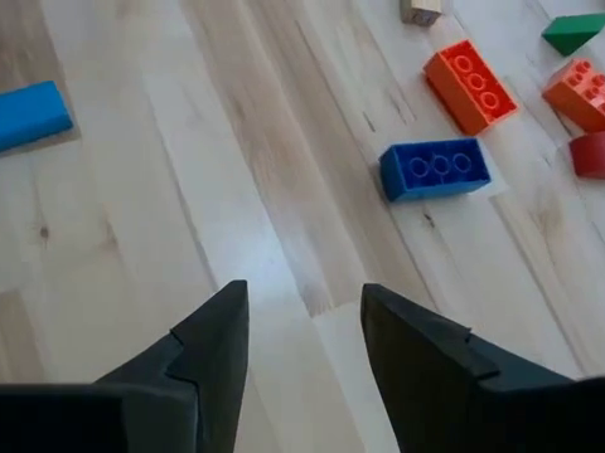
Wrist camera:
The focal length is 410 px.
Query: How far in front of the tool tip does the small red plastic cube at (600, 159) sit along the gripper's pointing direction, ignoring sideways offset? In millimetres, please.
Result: 200
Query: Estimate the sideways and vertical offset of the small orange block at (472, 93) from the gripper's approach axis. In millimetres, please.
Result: 130 to the right, 44 up
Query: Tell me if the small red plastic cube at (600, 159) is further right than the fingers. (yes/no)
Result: Yes
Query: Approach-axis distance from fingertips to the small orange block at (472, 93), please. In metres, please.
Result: 0.21
